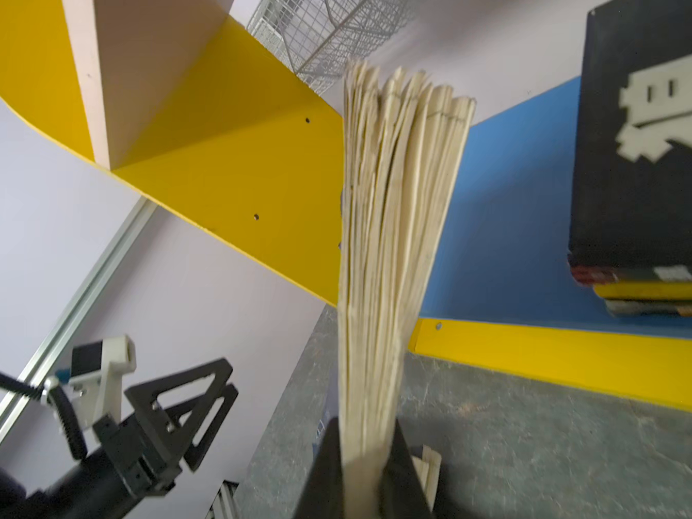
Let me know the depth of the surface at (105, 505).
Roughly 28.5 cm.
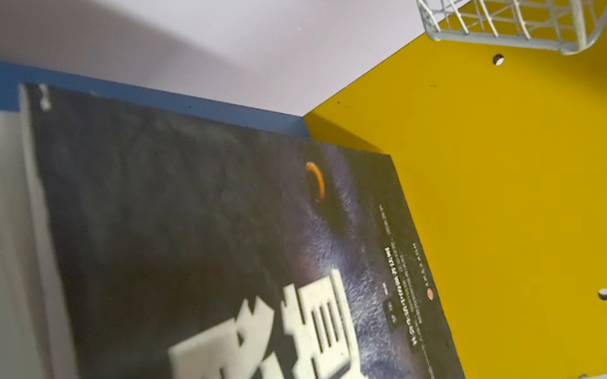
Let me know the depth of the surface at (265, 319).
Roughly 12.4 cm.
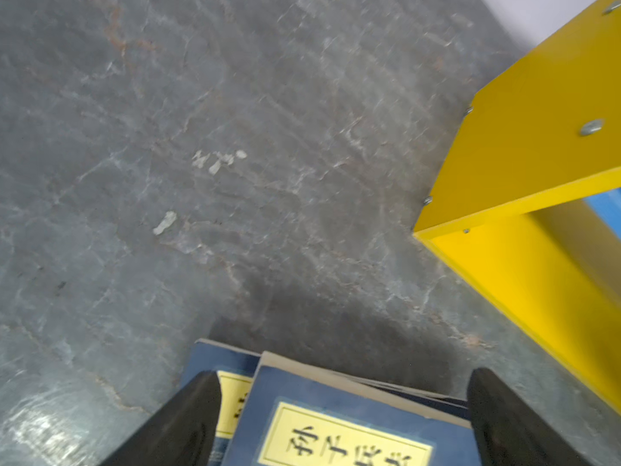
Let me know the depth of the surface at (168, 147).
Roughly 21.1 cm.
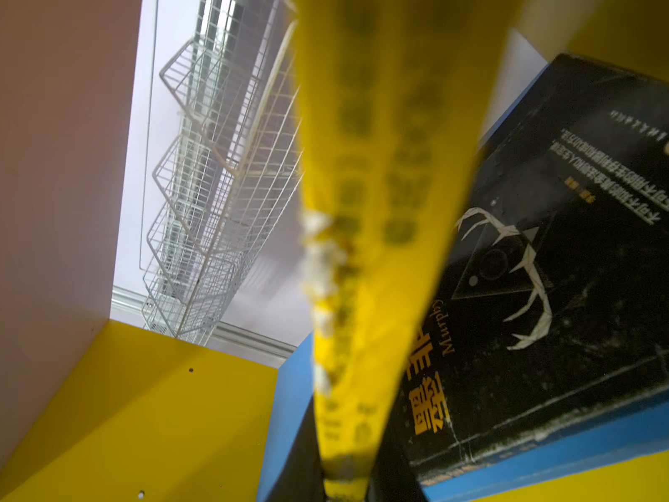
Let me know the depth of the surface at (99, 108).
Roughly 18.9 cm.
